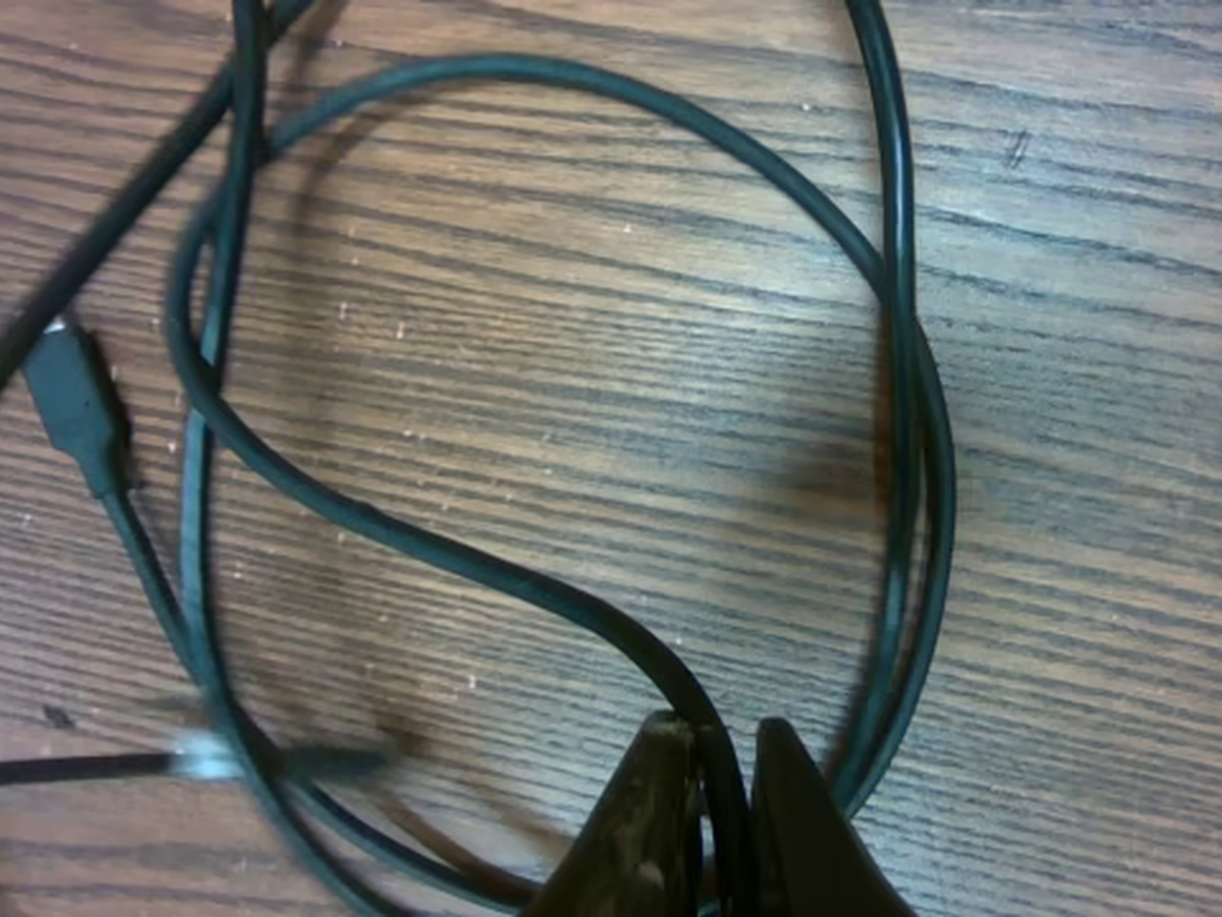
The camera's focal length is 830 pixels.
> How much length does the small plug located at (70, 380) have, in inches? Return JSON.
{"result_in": 1.4}
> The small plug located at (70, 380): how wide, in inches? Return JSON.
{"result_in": 0.7}
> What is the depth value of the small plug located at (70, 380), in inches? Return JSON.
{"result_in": 6.6}
